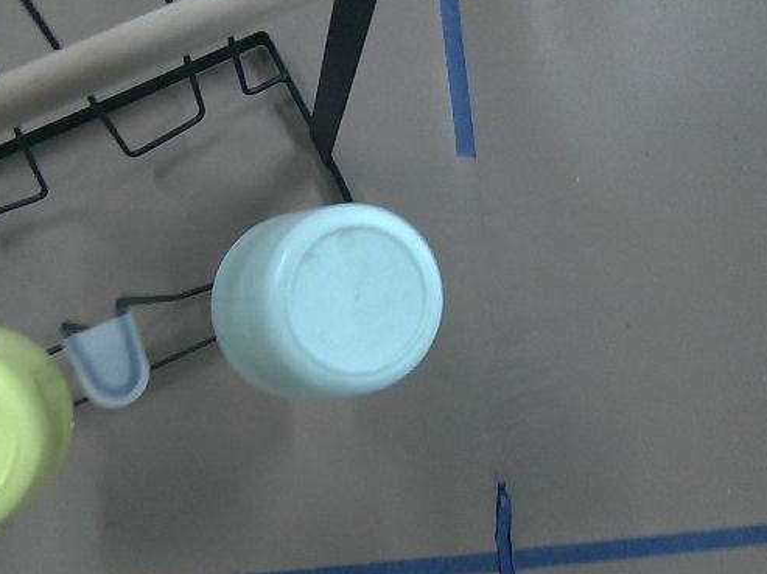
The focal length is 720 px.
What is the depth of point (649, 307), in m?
0.38
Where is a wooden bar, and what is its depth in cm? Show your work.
Position in the image: (95, 70)
Endpoints: (62, 49), (82, 96)
Span in pixels = √((82 − 62)² + (96 − 49)²) = 51 px
Real span ≈ 1.3 cm
Distance from the camera = focal length × real span / span in pixels = 720 × 1.3 / 51 = 18.4 cm
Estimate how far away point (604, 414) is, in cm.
37.5
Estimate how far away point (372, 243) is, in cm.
22.1
